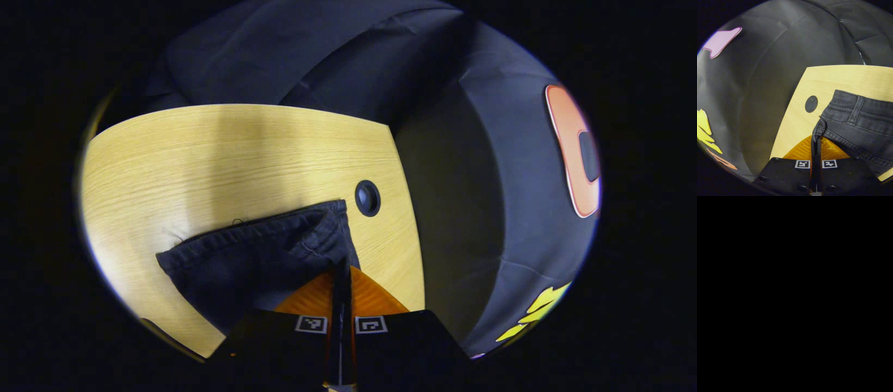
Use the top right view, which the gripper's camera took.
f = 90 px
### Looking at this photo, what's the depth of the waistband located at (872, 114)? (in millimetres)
Maybe 95 millimetres.

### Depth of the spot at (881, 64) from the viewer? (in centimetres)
Approximately 38.1 centimetres.

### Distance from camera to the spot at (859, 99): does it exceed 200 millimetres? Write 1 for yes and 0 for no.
0

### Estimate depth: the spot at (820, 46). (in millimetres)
Its depth is about 336 millimetres.

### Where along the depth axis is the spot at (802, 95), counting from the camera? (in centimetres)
The spot at (802, 95) sits about 33.1 centimetres away.

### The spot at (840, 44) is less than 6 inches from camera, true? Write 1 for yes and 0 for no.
0

